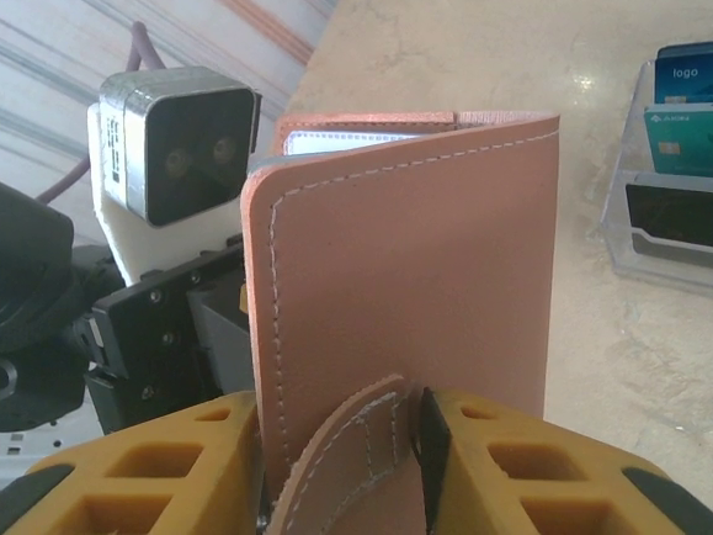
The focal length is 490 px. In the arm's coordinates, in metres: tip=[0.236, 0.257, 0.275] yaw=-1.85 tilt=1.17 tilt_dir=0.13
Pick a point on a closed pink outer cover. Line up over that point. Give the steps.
Closed pink outer cover: at (420, 264)
Going straight down, the gripper lands at: (686, 486)
Offset right in the picture: about 0.024 m, ignoring height (the point only appears left of the landing spot because of the viewpoint)
Offset up in the picture: about 0.022 m
Picture right, in the arm's axes = (cos(yaw), sin(yaw)) = (cos(-1.85), sin(-1.85)) = (-0.276, -0.961)
Picture up, in the arm's axes = (-sin(yaw), cos(yaw)) = (0.961, -0.276)
Move = offset right * picture right + offset up * picture up = 0.024 * (-0.276, -0.961) + 0.022 * (0.961, -0.276) = (0.015, -0.029) m
New position = tip + move = (0.236, 0.257) + (0.015, -0.029) = (0.251, 0.228) m
Distance to move = sqrt(0.015^2 + (-0.029)^2) = 0.033 m
Lined up to begin with (within 0.02 m)? 0.033 >= 0.02, so no
